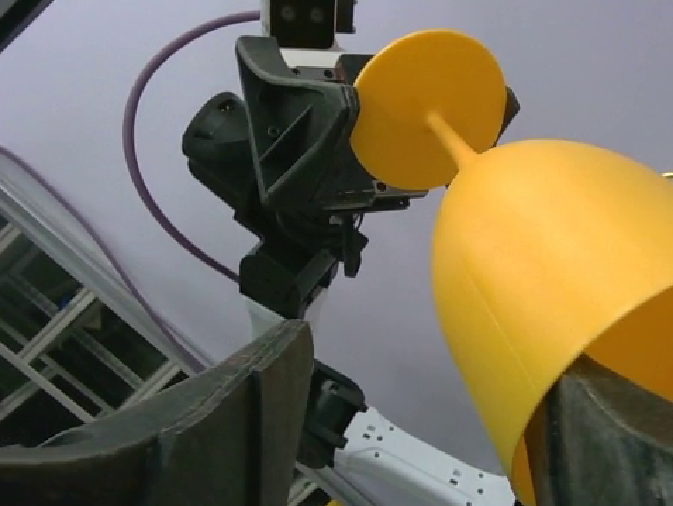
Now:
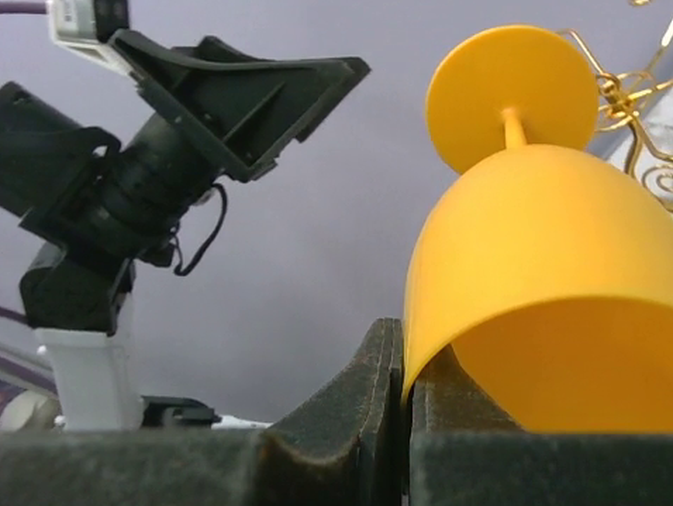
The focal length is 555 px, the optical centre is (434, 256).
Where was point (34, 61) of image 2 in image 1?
hidden
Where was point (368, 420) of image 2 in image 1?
on the gripper
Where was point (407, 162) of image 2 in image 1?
hidden
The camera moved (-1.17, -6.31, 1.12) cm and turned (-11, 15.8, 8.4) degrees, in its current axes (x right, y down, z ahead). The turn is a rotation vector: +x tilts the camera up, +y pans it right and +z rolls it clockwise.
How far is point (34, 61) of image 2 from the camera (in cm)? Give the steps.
In image 1: hidden, so can't triangulate
Estimated depth ≈ 59.2 cm
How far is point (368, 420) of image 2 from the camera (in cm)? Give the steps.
In image 1: it moves with the camera, so can't triangulate
Estimated depth ≈ 8.0 cm
